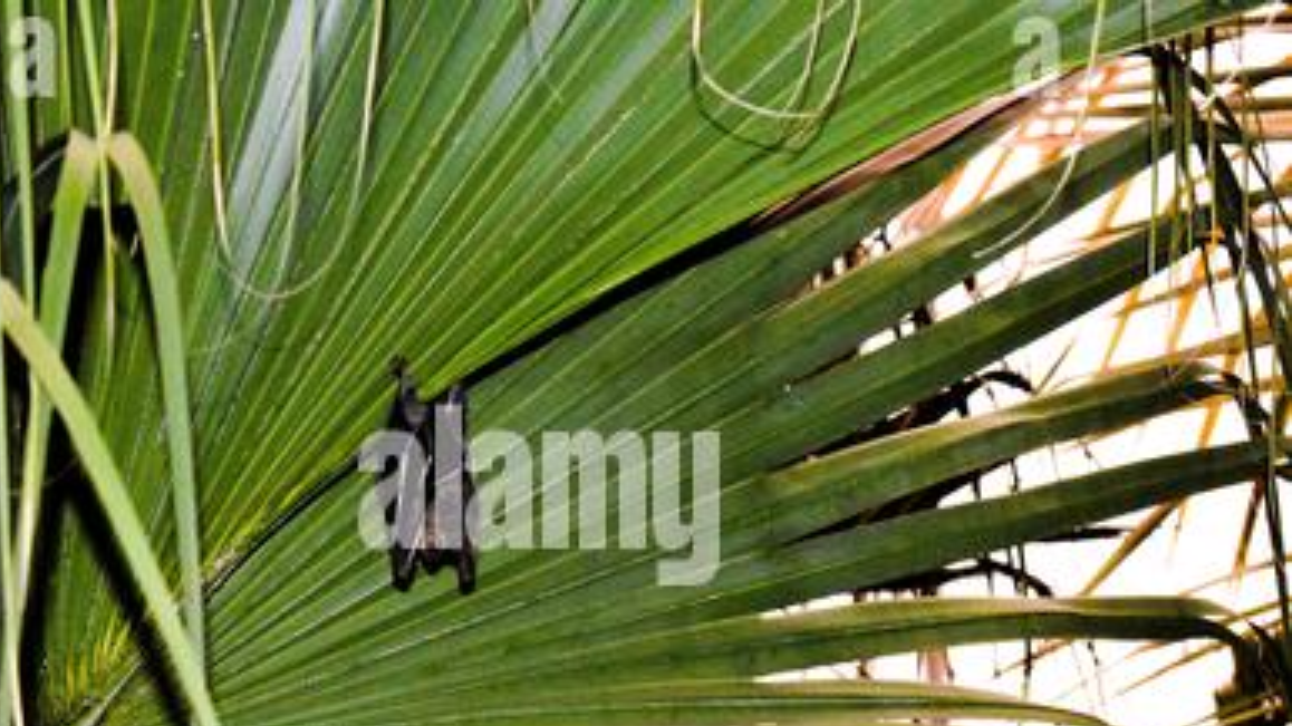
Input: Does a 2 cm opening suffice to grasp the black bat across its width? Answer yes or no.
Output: no
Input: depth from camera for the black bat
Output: 144 cm
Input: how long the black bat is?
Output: 10 cm
